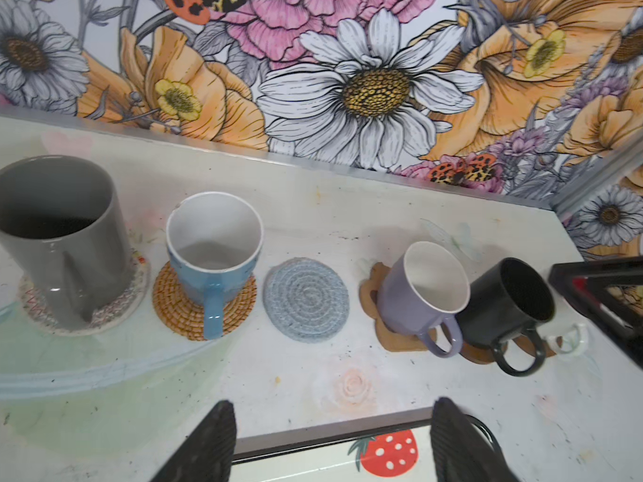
**Question:** which one is more distant the spot at column 627, row 345 or the spot at column 328, row 128
**Answer:** spot at column 328, row 128

**Question:** How much distance separates the camera from the spot at column 497, row 389? Use inches. Number only.
**Answer:** 16.3

**Question:** Need depth of the spot at column 456, row 433 from the camera. Use inches. Number only.
**Answer:** 3.3

**Question:** Need depth of the spot at column 403, row 289 from the camera. Use inches. Number only.
**Answer:** 13.9

